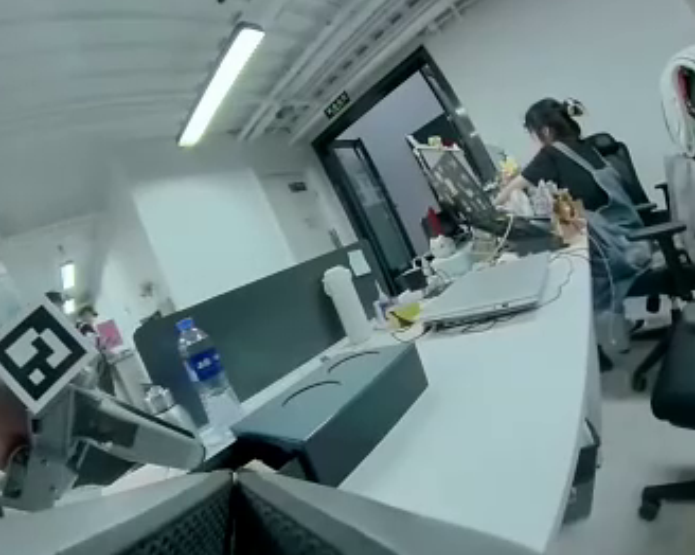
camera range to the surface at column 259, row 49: 2.3 m
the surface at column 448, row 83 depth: 3.2 m
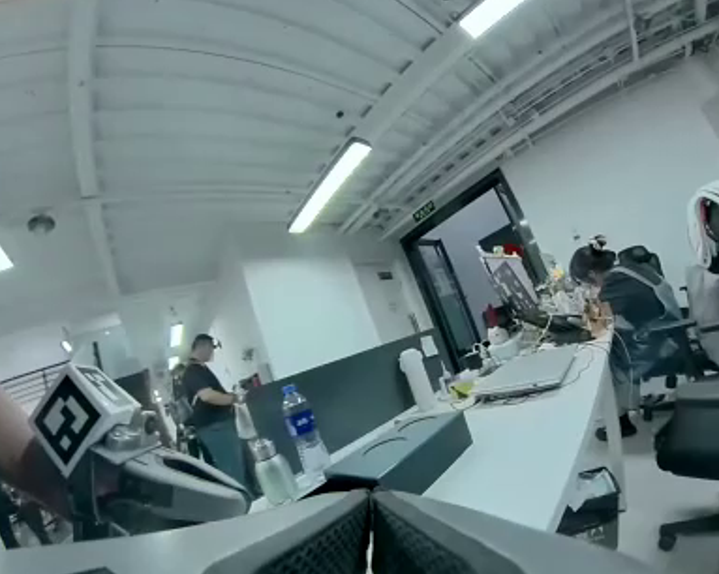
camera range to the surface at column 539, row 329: 1.2 m
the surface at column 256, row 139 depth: 2.2 m
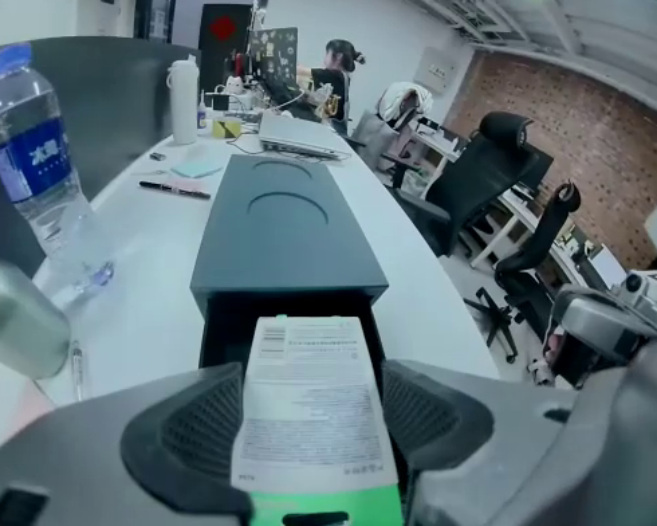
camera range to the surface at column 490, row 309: 1.4 m
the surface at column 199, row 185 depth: 0.3 m
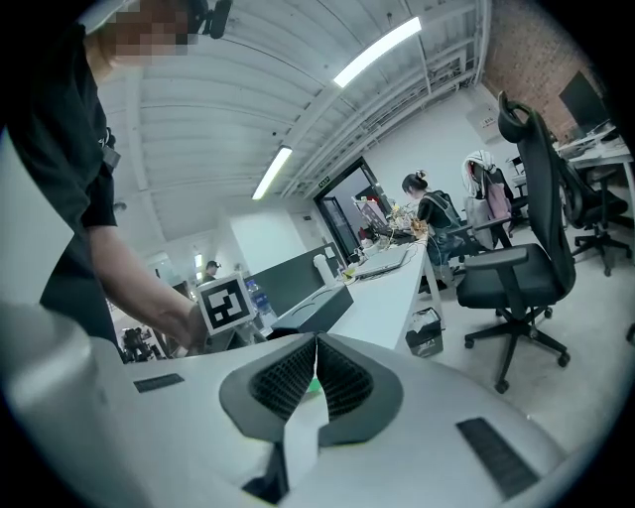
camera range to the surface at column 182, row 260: 3.1 m
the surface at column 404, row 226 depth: 1.0 m
